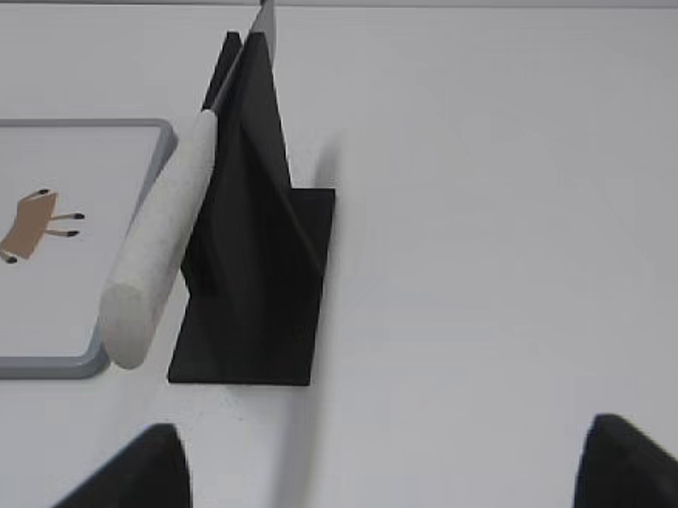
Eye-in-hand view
4 cm: is the white knife handle wider than that? Nope.
Tell me the distance between the camera and the holder. Answer in a sentence. It's roughly 41.0 cm from the lens.
Which sits further from the lens, the board or the white knife handle? Answer in a sentence. The board is the farther one.
How far is the holder seen at (258, 249) located from the white knife handle seen at (141, 277)? Tell me briefly. Roughly 14.5 cm.
